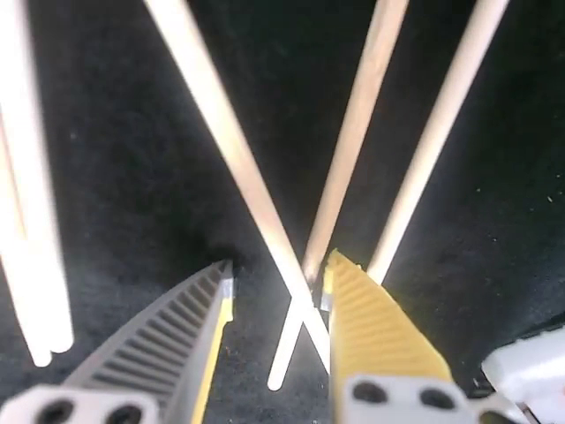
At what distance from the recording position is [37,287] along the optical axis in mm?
119

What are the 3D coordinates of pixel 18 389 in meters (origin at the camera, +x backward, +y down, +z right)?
(-0.143, 0.065, -0.091)

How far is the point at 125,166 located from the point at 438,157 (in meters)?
0.089

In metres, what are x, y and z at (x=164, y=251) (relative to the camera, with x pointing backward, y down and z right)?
(-0.122, 0.013, -0.033)

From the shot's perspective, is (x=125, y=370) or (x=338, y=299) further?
(x=338, y=299)

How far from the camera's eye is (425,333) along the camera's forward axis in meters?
0.180

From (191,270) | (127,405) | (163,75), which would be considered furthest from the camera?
(191,270)

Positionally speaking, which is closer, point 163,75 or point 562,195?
point 163,75

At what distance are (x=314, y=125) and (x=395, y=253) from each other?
0.203 feet

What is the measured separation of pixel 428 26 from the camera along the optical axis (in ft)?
0.318

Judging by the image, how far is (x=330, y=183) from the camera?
0.119 metres

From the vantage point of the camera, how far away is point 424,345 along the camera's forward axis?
8.7 centimetres

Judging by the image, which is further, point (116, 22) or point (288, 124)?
point (288, 124)

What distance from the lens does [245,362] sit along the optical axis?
0.164 meters

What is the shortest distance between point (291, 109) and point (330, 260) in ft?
0.174

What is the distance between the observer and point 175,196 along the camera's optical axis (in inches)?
4.39

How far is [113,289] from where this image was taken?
126mm

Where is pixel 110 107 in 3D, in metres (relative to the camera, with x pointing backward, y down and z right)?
(-0.093, -0.023, -0.037)

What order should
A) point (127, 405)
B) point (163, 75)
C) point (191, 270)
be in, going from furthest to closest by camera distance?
point (191, 270)
point (163, 75)
point (127, 405)

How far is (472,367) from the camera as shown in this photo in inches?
8.26

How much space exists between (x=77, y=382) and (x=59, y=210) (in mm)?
47

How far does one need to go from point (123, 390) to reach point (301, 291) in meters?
0.076

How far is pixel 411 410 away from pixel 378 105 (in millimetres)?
72
